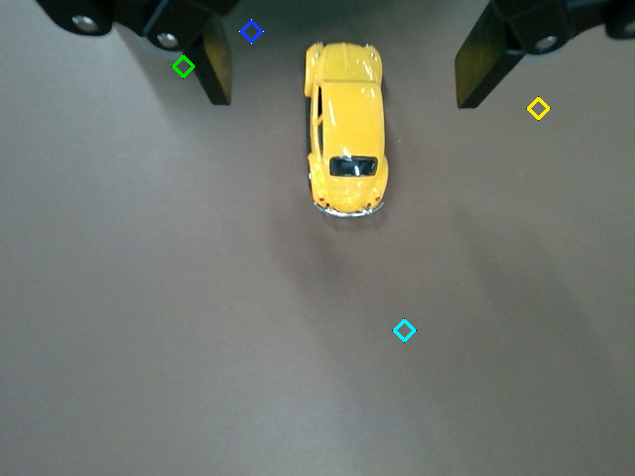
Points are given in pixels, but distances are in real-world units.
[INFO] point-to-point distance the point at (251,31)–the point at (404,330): 8.4 inches
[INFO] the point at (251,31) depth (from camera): 9.8 inches
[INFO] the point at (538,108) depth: 10.0 inches
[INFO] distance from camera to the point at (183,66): 9.5 inches
